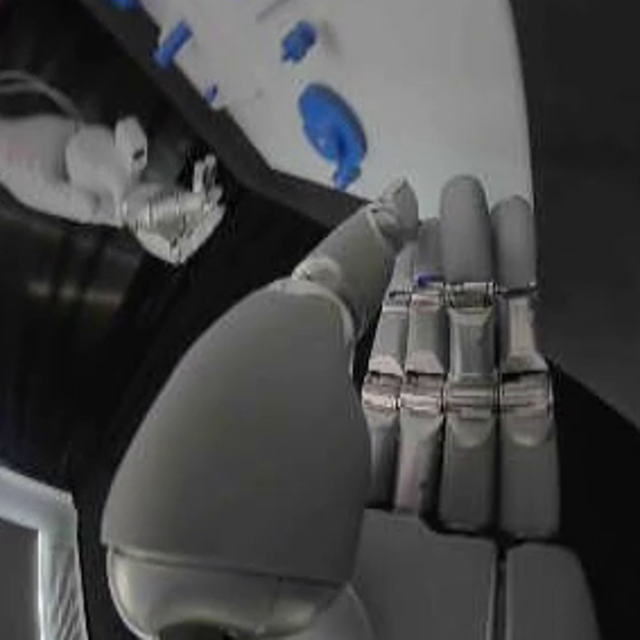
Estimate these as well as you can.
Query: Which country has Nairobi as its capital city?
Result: Kenya
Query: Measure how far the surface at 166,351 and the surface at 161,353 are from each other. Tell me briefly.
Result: Around 0.04 m.
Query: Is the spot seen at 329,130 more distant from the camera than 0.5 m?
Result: No.
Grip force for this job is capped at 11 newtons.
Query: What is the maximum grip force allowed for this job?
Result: 11 newtons
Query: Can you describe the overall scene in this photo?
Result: A grey mechanical hand with jointed fingers reaches towards a pale surface with several blue items on it. Another pale robotic hand is visible at the left against a dark, glossy background.
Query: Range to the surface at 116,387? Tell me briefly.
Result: About 1.40 m from the camera.
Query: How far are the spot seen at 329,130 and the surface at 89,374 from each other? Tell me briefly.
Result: Just about 1.61 m.
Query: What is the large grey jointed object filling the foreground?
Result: A robotic hand
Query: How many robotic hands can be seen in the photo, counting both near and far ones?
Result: There are two robotic hands in view.
